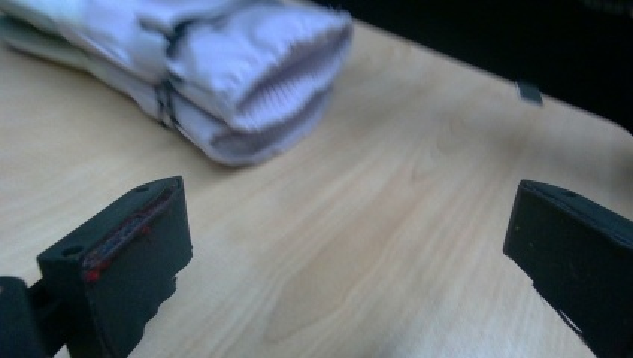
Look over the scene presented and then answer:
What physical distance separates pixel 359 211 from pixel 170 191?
0.372 feet

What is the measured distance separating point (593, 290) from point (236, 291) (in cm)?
11.1

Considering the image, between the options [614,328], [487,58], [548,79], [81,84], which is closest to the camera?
[614,328]

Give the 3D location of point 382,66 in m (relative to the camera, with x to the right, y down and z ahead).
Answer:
(0.069, -0.117, 0.335)

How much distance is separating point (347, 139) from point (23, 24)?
9.38 inches

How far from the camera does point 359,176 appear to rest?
7.73 inches

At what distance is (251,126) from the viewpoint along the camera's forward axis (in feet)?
0.53

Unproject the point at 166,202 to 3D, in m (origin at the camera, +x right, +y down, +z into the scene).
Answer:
(-0.035, 0.005, 0.075)

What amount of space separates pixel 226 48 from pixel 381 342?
0.15 m

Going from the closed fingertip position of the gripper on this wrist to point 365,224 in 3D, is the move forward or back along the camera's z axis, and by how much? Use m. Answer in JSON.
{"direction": "forward", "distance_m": 0.054}

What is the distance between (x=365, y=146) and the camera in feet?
0.72

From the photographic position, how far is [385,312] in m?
0.13

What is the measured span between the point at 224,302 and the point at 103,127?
0.14m

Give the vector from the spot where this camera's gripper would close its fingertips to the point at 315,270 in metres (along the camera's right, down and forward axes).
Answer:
(-0.010, 0.033, 0.029)

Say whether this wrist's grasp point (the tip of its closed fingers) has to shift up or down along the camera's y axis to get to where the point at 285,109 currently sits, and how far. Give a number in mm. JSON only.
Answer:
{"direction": "up", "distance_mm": 46}

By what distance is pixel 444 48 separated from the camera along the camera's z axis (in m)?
0.41

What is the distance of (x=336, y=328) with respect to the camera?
125 mm

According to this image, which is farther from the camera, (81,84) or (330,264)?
(81,84)

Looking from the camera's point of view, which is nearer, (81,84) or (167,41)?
(167,41)

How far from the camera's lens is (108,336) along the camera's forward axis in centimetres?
5.8

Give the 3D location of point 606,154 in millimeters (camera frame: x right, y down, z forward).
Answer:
(241, -21, 267)

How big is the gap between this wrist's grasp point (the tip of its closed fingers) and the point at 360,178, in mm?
84

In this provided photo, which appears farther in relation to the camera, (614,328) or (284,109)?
(284,109)

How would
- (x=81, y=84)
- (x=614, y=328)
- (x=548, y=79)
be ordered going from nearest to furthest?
(x=614, y=328) → (x=81, y=84) → (x=548, y=79)

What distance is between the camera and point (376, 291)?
140 mm

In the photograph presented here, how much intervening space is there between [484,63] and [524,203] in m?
0.36

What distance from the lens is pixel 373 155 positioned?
8.46 inches
